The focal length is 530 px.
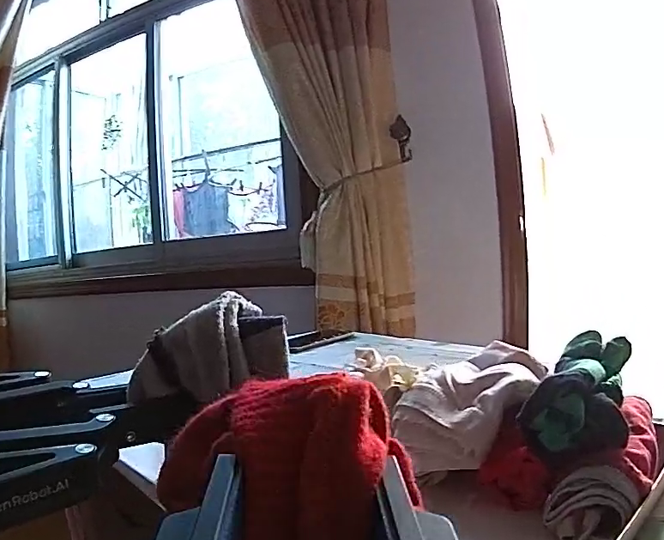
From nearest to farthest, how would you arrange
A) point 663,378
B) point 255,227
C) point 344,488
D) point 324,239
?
point 344,488, point 663,378, point 324,239, point 255,227

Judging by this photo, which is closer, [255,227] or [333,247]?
[333,247]

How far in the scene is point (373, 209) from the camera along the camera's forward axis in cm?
143.2

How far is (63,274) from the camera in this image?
1969mm

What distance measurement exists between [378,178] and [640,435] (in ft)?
3.908

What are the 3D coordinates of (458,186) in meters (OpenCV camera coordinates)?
(0.345, -0.231, 1.403)

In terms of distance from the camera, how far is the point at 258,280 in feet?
5.250

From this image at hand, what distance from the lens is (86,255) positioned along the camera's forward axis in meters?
2.025

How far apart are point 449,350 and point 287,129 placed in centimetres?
89.0

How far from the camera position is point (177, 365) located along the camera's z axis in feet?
0.701

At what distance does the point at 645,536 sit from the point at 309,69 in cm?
140.3

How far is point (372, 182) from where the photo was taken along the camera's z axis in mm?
1432

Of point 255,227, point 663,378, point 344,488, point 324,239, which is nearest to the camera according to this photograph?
point 344,488

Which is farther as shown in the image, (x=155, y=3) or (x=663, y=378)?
(x=155, y=3)

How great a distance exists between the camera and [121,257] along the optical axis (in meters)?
1.924

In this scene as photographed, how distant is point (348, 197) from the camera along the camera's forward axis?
1.426 m

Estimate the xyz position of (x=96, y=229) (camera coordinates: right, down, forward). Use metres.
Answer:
(-0.974, -0.187, 2.040)

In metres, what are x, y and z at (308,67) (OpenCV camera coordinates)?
(-0.061, -0.579, 1.423)

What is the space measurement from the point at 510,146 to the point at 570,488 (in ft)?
4.031

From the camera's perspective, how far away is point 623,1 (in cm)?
244.0

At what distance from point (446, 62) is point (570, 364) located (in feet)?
4.044

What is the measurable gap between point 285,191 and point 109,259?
837mm
